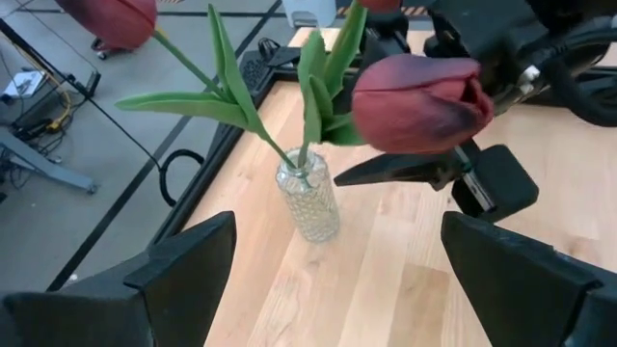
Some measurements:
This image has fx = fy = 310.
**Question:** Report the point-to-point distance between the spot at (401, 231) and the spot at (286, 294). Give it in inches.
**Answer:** 6.1

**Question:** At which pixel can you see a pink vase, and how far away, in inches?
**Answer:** pink vase not visible

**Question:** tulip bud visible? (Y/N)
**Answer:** Y

